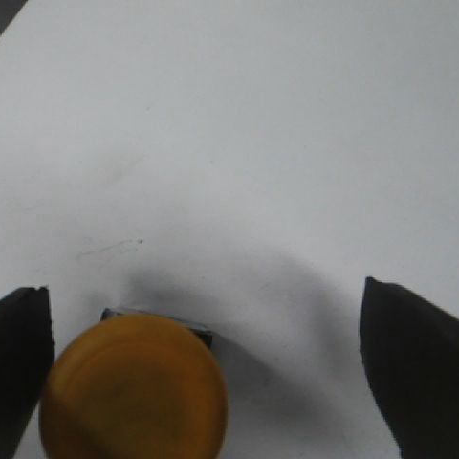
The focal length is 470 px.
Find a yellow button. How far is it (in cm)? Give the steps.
Position in the image: (135, 389)
Endpoints: (46, 386), (225, 386)
Size in the image = 225 - 46 = 179 px
Real size: about 3.7 cm
Distance = focal length * real size / size in the image = 470 * 3.7 / 179 = 9.7 cm
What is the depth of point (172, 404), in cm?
9.6
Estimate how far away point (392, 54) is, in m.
0.20
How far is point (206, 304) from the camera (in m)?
0.17
